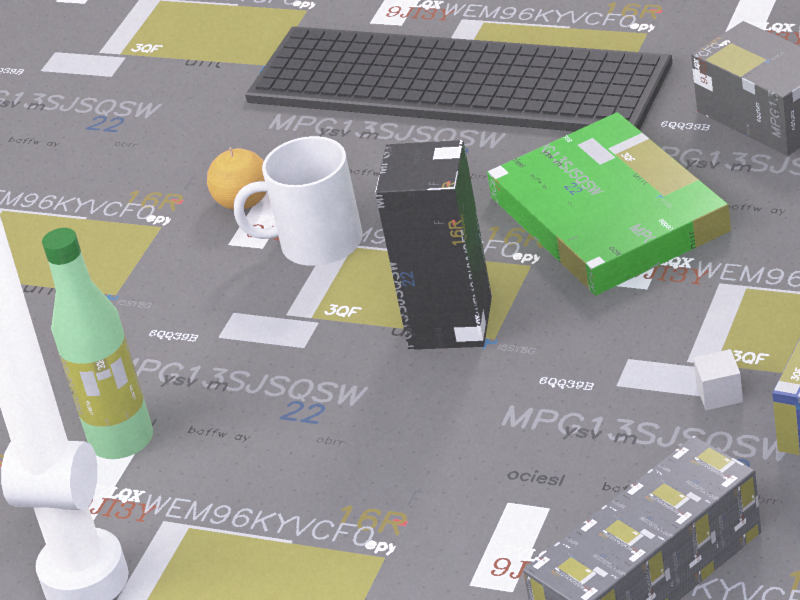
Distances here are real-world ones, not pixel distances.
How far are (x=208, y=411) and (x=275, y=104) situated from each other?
482 millimetres

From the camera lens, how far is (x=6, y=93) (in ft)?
9.171

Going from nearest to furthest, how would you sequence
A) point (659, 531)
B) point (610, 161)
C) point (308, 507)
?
point (659, 531) → point (308, 507) → point (610, 161)

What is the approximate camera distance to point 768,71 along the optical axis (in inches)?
97.17

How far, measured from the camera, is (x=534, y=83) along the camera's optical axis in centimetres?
261.3

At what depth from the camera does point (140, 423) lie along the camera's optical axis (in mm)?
2281

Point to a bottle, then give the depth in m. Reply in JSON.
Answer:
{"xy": [95, 354], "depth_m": 2.213}

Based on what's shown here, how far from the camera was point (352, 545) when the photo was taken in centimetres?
215.2

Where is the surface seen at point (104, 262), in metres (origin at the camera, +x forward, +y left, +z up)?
(2.523, 0.294, 0.037)

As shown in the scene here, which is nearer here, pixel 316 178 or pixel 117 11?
pixel 316 178

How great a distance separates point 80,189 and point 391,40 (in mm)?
373

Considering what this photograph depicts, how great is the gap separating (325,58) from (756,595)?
0.923 m

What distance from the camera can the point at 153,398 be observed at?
2.347m

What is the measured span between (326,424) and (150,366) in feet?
0.671

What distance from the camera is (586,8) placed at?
2738 mm

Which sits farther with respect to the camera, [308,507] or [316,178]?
[316,178]

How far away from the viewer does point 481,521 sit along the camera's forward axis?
2.150 meters

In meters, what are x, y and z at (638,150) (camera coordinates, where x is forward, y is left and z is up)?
(2.467, -0.232, 0.146)
